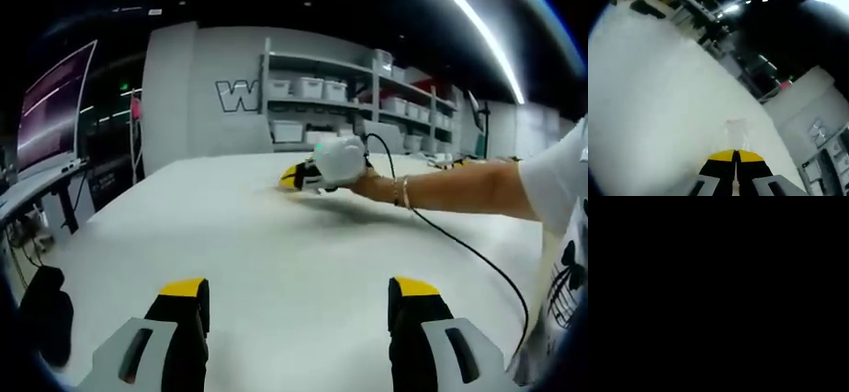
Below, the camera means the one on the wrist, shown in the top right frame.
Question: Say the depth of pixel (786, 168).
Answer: Roughly 0.35 m.

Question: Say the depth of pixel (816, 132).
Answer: Roughly 1.75 m.

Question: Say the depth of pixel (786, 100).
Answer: Roughly 2.62 m.

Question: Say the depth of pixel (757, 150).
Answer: Roughly 0.26 m.

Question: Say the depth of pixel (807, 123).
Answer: Roughly 2.04 m.

